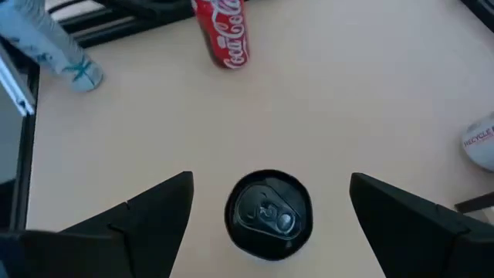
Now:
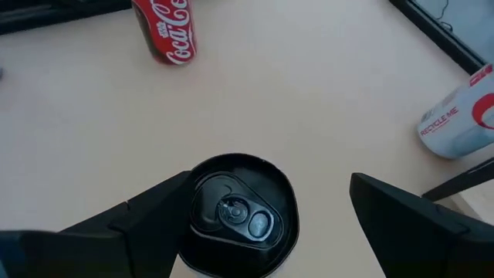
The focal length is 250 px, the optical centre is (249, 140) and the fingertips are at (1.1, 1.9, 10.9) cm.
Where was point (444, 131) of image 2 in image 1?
[489, 144]
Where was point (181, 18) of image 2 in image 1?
[237, 32]
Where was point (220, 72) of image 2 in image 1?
[270, 77]
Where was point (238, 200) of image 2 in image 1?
[270, 204]
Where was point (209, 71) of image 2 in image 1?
[260, 75]
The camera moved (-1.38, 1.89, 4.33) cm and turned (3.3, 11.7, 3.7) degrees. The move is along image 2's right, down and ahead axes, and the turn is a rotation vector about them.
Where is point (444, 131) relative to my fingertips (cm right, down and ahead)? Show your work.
In image 1: (489, 144)
Lens distortion: small
Corrected for the turn = (489, 144) rotated by (-3.3, -11.7, -3.7) degrees = (406, 145)
Parallax in x = 406 - 444 = -38 px
Pixels from centre = 406 - 249 = 157 px
Depth = (focal length · move right - pixels from centre · move ahead) / parallax = (250 · (-1.38) - 157 · 4.33) / (-38) = (-345 - 679.81) / (-38) = -1024.81 / (-38) = 27.0 cm
Right of the camera ≈ 21.4 cm
Down from the camera ≈ -0.9 cm
Offset = (right, down, depth) - fingertips = (21.4, -0.9, 27.0) - (1.1, 1.9, 10.9) = (20.3, -2.8, 16.1) cm
Between the fingers? no
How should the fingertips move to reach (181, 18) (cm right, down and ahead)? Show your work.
In image 1: (237, 32)
Lens distortion: small
Corrected for the turn = (237, 32) rotated by (-3.3, -11.7, -3.7) degrees = (179, 48)
Parallax in y = 48 - 18 = 30 px
Pixels from centre = 48 - 140 = -92 px
Depth = (focal length · move down - pixels from centre · move ahead) / parallax = (250 · 1.89 - (-92) · 4.33) / 30 = (472.5 - (-398.36)) / 30 = 870.86 / 30 = 29.0 cm
Right of the camera = (x - centre x) · depth / focal length = (181 - 249) · 29.0 / 250 = -7.9 cm
Down from the camera = (y - centre y) · depth / focal length = (18 - 140) · 29.0 / 250 = -14.2 cm
Offset = (right, down, depth) - fingertips = (-7.9, -14.2, 29.0) - (1.1, 1.9, 10.9) = (-9.0, -16.1, 18.1) cm
Between the fingers? no
